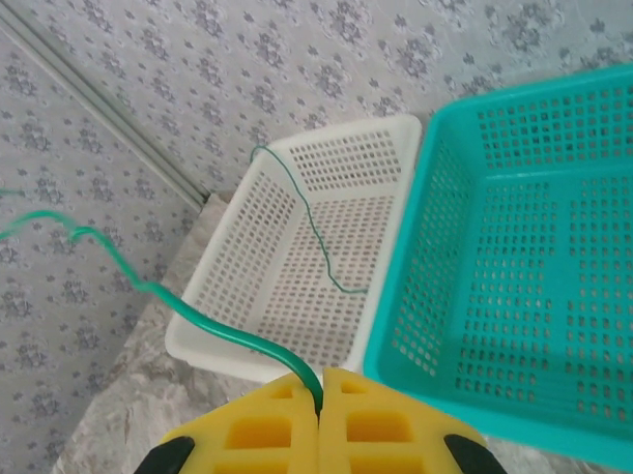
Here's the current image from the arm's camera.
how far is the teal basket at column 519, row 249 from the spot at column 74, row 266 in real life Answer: 68.5 cm
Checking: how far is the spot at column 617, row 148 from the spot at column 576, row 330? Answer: 20.6 cm
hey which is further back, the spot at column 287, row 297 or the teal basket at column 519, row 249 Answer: The spot at column 287, row 297
